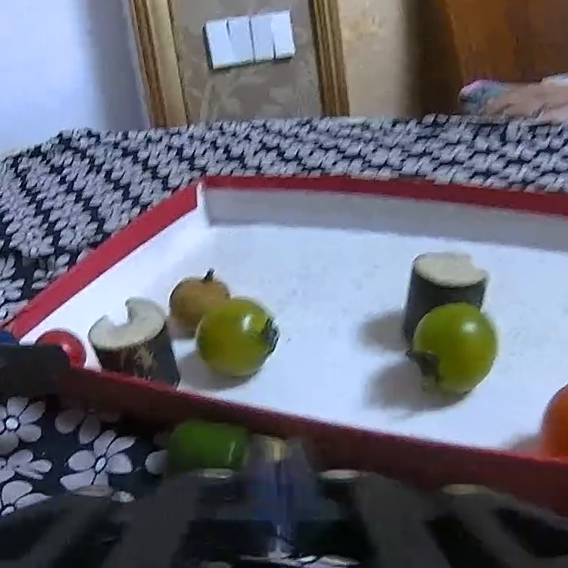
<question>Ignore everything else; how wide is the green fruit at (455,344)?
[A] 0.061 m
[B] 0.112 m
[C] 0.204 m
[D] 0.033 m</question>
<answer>D</answer>
